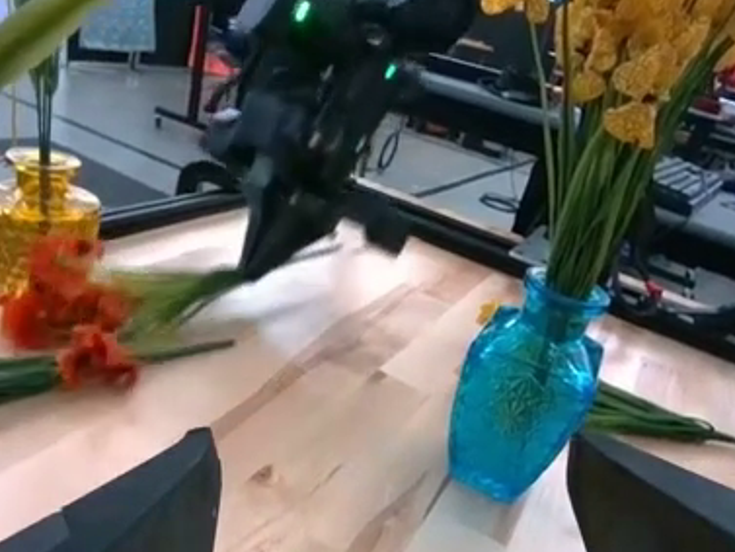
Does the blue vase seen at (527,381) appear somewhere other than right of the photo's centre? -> no
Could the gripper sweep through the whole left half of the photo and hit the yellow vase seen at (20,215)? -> yes
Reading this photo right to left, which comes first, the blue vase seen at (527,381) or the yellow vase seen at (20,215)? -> the blue vase
